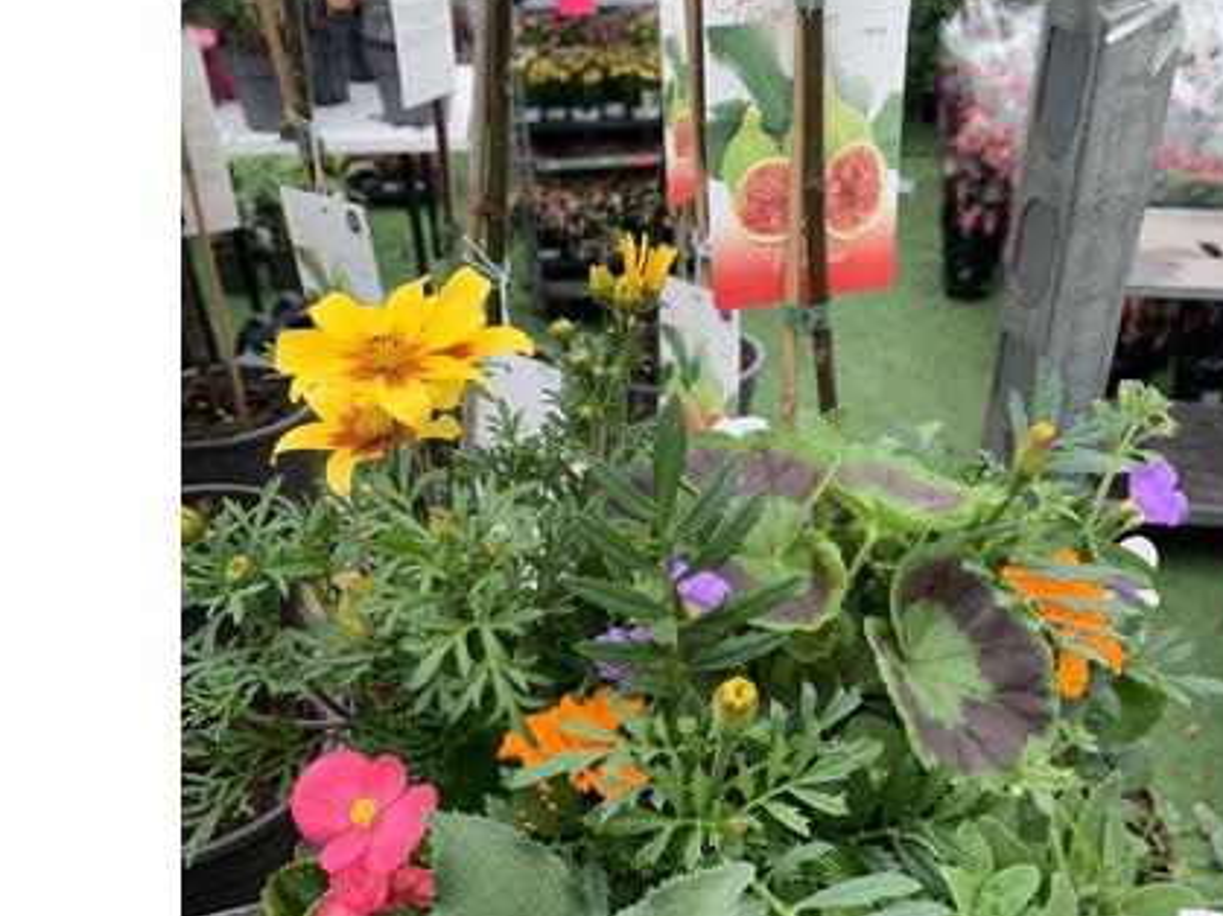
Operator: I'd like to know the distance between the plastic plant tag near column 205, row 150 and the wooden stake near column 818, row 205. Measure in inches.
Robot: 21.8 inches.
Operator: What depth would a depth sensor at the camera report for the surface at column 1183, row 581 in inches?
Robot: 66.3 inches.
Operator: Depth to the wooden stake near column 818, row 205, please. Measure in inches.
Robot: 31.6 inches.
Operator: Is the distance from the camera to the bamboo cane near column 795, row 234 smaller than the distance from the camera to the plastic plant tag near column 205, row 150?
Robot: Yes.
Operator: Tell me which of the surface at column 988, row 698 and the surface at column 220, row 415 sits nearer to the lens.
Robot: The surface at column 988, row 698.
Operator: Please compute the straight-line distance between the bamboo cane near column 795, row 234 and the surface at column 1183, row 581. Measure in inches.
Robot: 37.9 inches.
